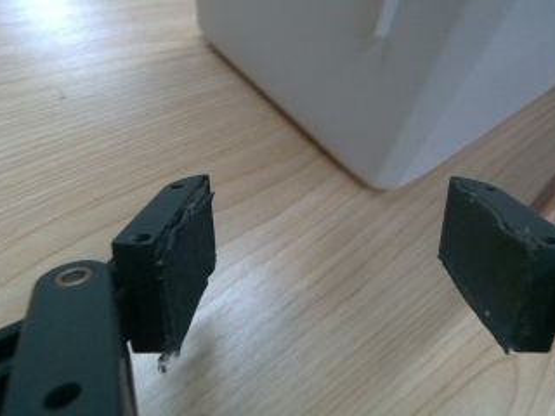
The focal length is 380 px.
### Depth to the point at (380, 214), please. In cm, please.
16.6 centimetres

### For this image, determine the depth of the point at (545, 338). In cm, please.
7.3 centimetres

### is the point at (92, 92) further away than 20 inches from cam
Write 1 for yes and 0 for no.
0

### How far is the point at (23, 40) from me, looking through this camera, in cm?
20.5 centimetres

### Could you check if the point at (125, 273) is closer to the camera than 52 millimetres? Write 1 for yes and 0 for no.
0

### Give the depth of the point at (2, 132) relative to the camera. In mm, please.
167 millimetres

